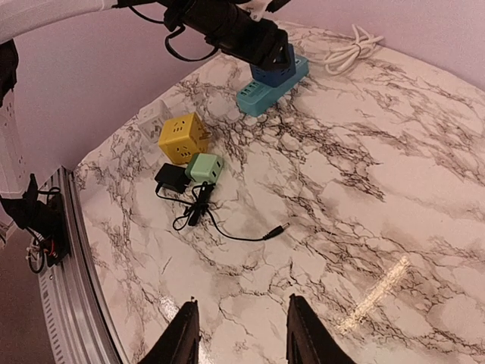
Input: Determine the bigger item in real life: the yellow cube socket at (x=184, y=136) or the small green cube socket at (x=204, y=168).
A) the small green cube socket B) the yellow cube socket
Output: B) the yellow cube socket
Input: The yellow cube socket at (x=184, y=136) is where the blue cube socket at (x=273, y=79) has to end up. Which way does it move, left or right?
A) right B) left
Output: B) left
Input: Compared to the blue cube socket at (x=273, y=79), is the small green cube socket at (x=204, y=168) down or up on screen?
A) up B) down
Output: B) down
